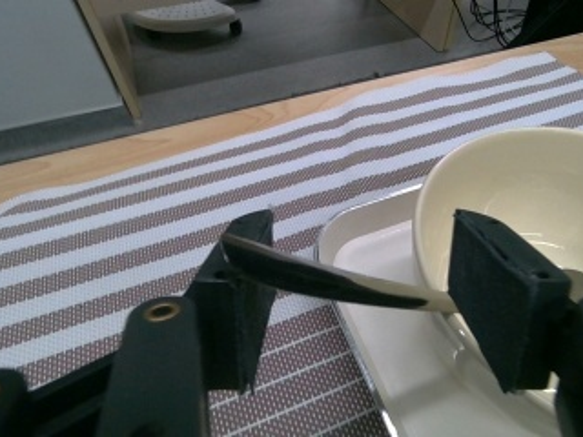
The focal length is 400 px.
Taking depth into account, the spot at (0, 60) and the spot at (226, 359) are 50.2 inches apart.
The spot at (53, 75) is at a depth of 43.7 inches.
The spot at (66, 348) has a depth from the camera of 7.3 inches.
